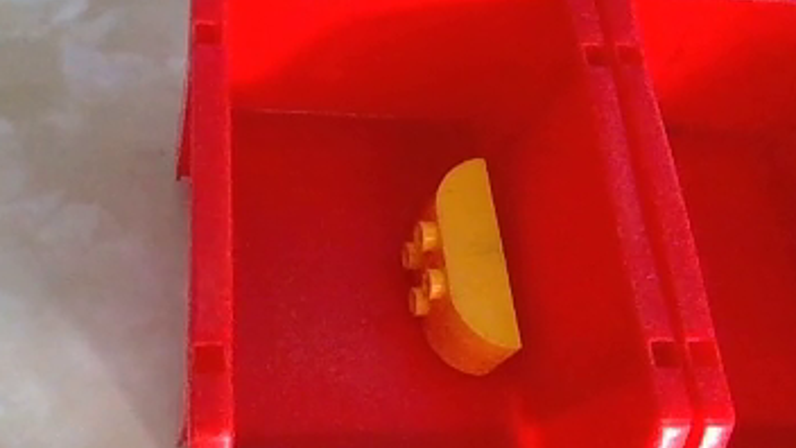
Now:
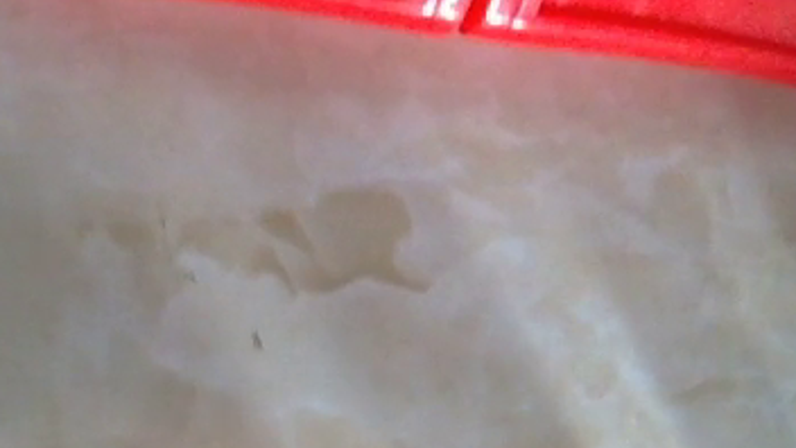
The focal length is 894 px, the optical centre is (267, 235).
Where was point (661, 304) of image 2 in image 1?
out of view
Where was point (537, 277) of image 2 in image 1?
out of view
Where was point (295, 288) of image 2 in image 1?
out of view
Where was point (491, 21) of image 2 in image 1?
out of view
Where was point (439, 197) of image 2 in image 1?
out of view
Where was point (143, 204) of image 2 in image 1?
out of view
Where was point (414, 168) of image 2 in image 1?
out of view
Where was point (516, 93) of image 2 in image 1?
out of view
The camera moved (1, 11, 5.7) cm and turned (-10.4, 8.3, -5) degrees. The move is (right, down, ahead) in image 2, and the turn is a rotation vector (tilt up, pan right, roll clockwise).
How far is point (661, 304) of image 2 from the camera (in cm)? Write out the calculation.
Same point in image 1: out of view, so can't triangulate
Depth: about 24.7 cm
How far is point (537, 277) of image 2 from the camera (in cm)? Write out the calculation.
Same point in image 1: out of view, so can't triangulate
Depth: about 23.7 cm
